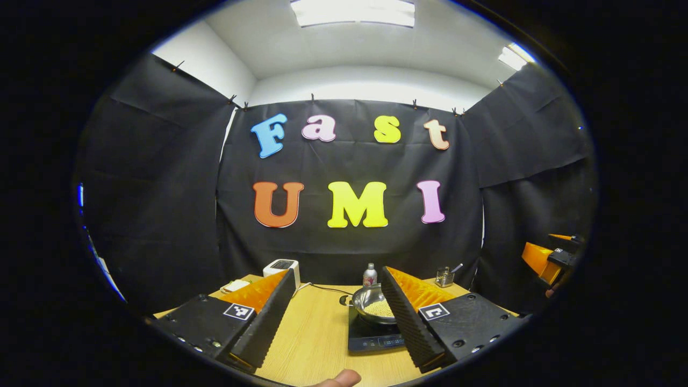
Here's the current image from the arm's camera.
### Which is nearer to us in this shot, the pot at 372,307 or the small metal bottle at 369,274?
pot

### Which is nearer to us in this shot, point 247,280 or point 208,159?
point 247,280

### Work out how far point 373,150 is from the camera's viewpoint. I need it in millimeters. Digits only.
1061

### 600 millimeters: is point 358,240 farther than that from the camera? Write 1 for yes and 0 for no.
1

